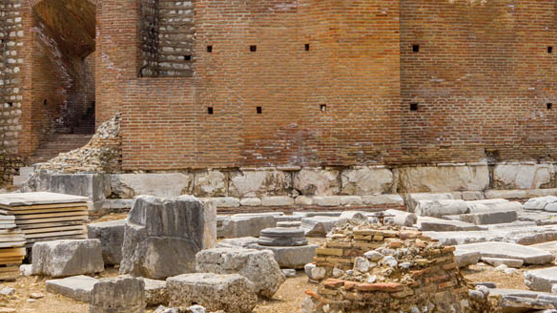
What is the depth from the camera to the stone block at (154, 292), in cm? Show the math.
Edge pixels: (155, 279), (155, 306)
Real size across the line of sight ≈ 27.8 cm
Size in the image = 306 - 279 = 27 px
Focal length ≈ 750 px
Depth = focal length · real size / size in the image = 750 · 27.8 / 27 = 772.2 cm
